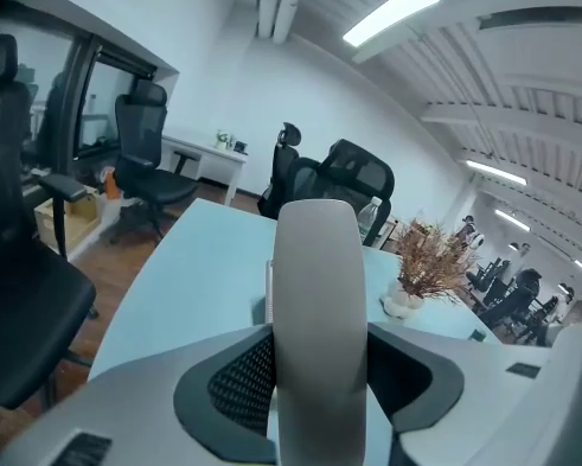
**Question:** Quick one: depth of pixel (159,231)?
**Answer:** about 138.1 cm

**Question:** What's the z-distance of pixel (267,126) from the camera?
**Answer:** about 234.3 cm

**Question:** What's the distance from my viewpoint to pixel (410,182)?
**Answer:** about 303.9 cm

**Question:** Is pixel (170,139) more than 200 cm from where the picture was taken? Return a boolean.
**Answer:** false

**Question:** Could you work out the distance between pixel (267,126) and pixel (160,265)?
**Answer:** about 257.6 cm

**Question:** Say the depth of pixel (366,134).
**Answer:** about 257.6 cm

